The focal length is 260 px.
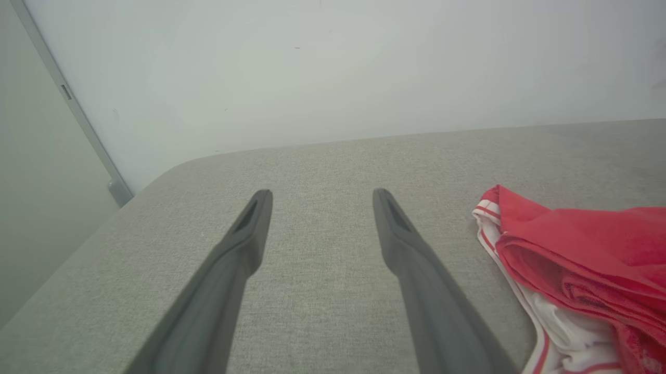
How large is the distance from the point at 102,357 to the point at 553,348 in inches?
12.97

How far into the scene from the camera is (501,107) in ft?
1.992

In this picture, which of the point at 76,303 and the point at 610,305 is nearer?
the point at 610,305

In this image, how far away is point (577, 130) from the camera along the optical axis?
0.413 m

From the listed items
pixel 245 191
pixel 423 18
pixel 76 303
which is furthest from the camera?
pixel 423 18

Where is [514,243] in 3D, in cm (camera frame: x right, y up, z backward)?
(13.7, -4.9, -18.6)

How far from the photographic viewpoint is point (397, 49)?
555 mm

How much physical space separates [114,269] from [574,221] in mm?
445

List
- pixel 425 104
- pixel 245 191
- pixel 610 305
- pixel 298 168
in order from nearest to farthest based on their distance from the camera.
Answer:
pixel 610 305, pixel 245 191, pixel 298 168, pixel 425 104

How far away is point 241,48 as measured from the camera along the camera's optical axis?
1.875ft

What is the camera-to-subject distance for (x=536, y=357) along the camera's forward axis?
0.149m

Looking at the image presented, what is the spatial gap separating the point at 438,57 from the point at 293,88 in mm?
339

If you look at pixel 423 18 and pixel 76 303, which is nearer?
pixel 76 303

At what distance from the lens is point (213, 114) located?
65.8cm

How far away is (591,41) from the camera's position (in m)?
0.521

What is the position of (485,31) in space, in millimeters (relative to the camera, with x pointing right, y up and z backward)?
(327, 313, -528)

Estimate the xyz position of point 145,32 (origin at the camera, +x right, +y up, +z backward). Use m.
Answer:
(-0.427, 0.333, -0.562)

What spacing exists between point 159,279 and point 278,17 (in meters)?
0.534

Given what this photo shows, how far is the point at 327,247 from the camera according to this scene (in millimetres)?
255

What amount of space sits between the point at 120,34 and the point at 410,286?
2.628 feet

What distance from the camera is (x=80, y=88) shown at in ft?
2.091

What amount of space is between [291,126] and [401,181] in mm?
409

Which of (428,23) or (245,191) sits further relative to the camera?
(428,23)
